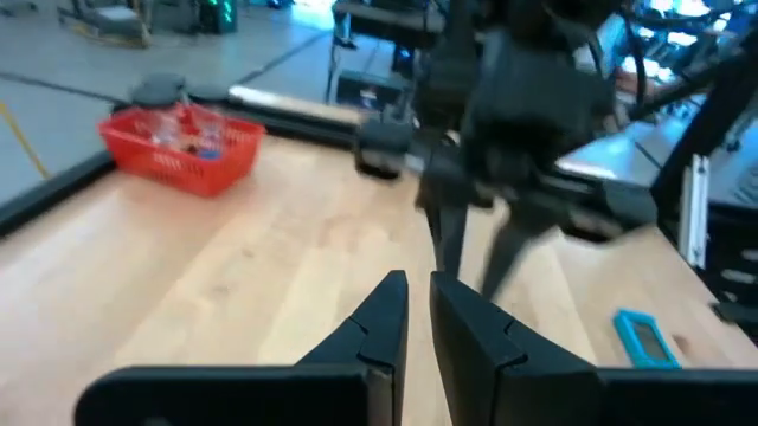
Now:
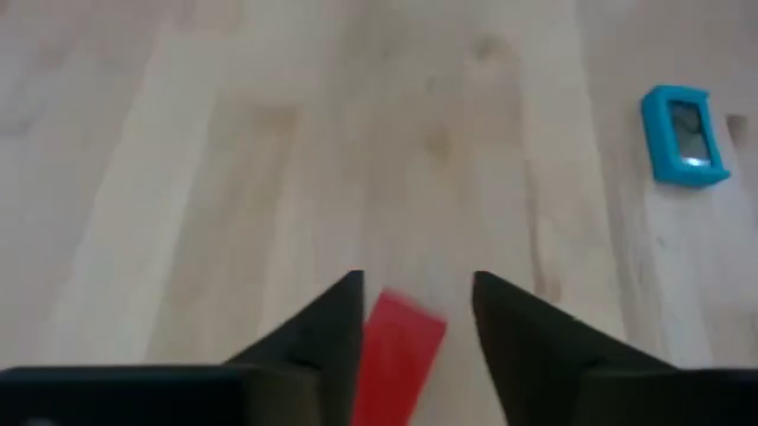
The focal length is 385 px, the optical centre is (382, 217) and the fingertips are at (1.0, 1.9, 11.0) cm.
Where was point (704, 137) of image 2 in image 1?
[659, 343]
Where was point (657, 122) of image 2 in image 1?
[626, 332]
